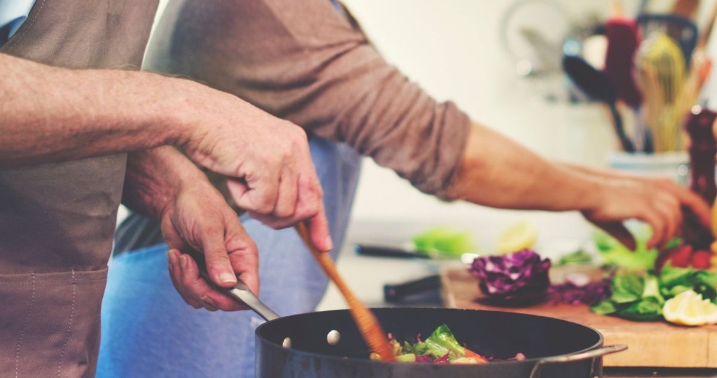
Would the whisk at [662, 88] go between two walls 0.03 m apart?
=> nope
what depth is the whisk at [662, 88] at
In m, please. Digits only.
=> 1.78
